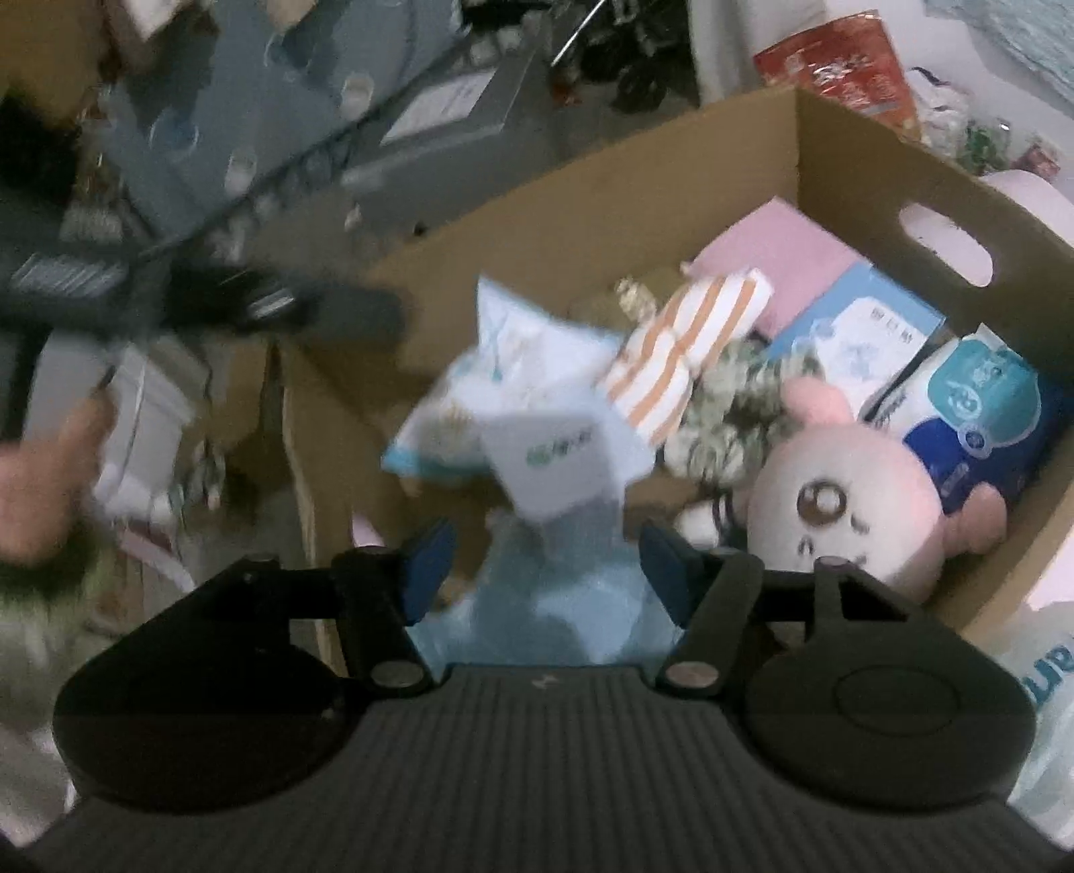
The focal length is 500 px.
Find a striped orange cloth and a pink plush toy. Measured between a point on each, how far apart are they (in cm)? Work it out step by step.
Striped orange cloth: pixel (678, 350), depth ≈ 27.8 cm
Pink plush toy: pixel (853, 497), depth ≈ 17.6 cm
Gap across the image ≈ 8.7 cm
Depth gap = 27.8 − 17.6 = 10.2 cm
Straight-line distance = √(gap across the image² + depth gap²) = √(8.7² + 10.2²) = 13.4 cm
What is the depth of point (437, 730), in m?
0.046
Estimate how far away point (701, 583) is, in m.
0.090
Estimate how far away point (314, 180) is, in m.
1.929
